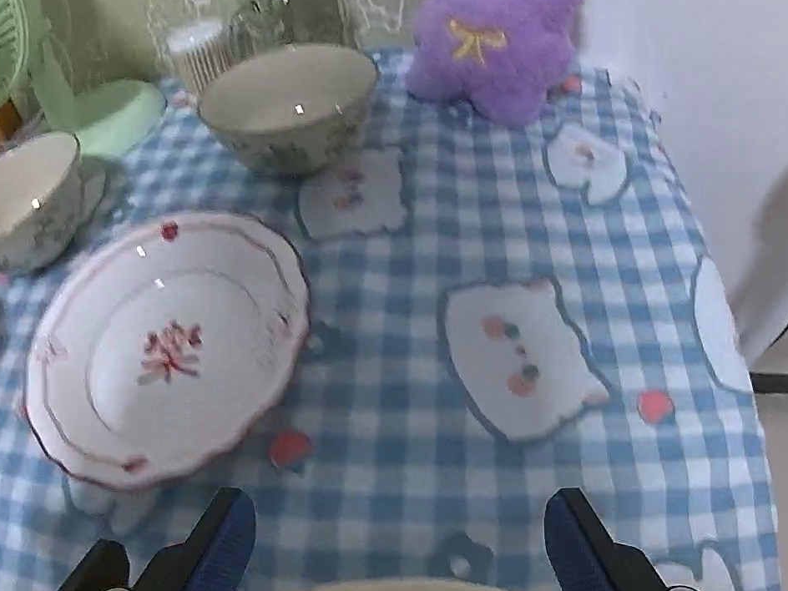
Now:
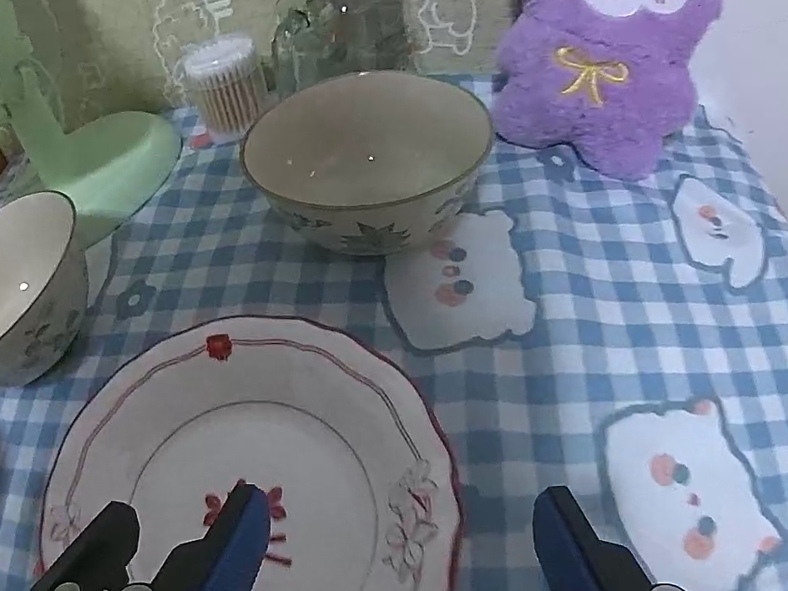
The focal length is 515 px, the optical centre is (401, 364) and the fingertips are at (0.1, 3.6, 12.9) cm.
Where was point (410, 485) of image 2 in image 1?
[280, 311]
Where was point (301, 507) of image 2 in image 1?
[211, 337]
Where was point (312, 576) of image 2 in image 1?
[209, 379]
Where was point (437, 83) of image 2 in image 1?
[347, 51]
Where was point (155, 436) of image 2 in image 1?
[118, 298]
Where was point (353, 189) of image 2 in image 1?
[269, 122]
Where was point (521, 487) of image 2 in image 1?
[370, 328]
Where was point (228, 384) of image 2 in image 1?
[173, 259]
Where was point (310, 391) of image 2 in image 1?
[229, 260]
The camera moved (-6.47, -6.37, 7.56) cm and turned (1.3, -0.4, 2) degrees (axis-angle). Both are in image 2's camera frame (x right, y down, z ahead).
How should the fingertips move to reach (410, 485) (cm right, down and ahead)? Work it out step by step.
Match in image 1: (280, 311)
Lens distortion: small
With the camera's turn undone = (280, 311) rotated by (-1.3, 0.4, -2) degrees = (282, 327)
Parallax in y = 327 − 485 = -158 px
Pixels from centre = 327 − 364 = -37 px
Depth = (focal length × move down − pixels from centre × move ahead) ÷ parallax = (515 × (-6.37) − (-37) × 7.56) ÷ (-158) = (-3280.55 − (-279.72)) ÷ (-158) = -3000.83 ÷ (-158) = 19.0 cm
Right of the camera = (x − centre x) × depth ÷ focal length = (410 − 401) × 19.0 ÷ 515 = 0.3 cm
Down from the camera = (y − centre y) × depth ÷ focal length = (485 − 364) × 19.0 ÷ 515 = 4.5 cm
From the fingertips = (right, down, depth) − fingertips = (0.3, 4.5, 19.0) − (0.1, 3.6, 12.9) = (0.2, 0.9, 6.1) cm
Between the fingers? no
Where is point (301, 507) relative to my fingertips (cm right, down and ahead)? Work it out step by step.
Match in image 1: (211, 337)
Lens distortion: small
With the camera's turn undone = (211, 337) rotated by (-1.3, 0.4, -2) degrees = (215, 355)
Parallax in y = 355 − 507 = -152 px
Pixels from centre = 355 − 364 = -9 px
Depth = (focal length × move down − pixels from centre × move ahead) ÷ parallax = (515 × (-6.37) − (-9) × 7.56) ÷ (-152) = (-3280.55 − (-68.04)) ÷ (-152) = -3212.51 ÷ (-152) = 21.1 cm
Right of the camera ≈ -4.2 cm
Down from the camera ≈ 6.1 cm
From the fingertips = (right, down, depth) − fingertips = (-4.2, 6.1, 21.1) − (0.1, 3.6, 12.9) = (-4.3, 2.5, 8.2) cm
Between the fingers? no
